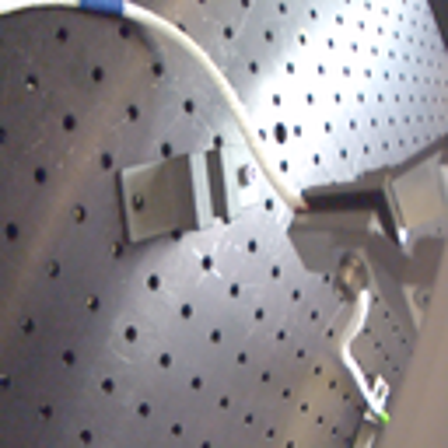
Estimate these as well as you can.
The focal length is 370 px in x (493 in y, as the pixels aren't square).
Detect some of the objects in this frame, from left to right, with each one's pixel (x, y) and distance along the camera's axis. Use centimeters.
gray metal bracket: [187, 190]; 18.1 cm
white cable: [358, 316]; 28.4 cm

